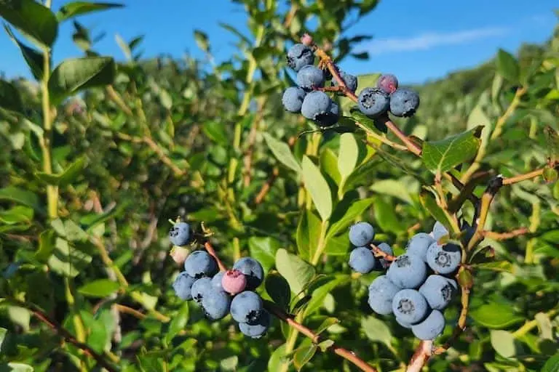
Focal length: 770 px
Measured from the camera, the farther of the green leaf at [80, 75] and the ripe blue blueberry at [382, 295] is the green leaf.
The range from the camera to the point at [389, 110] is 34.4 centimeters.
Measured point to point, the ripe blue blueberry at [382, 295] and the cluster of blueberries at [330, 107] are 8.7 centimeters apart.
The twig at [506, 234] appears at a camera distance of 32.5 centimeters.
From where the picture was taken, the cluster of blueberries at [330, 107] is about 35.1 centimeters away.
Of the point at [45, 28] and the blueberry at [410, 306], the one sitting further away is the point at [45, 28].
The photo places the point at [425, 291] at a depth of 32.0 centimeters.
In this image, the depth of the point at [494, 314] is roughly 47.9 centimeters.
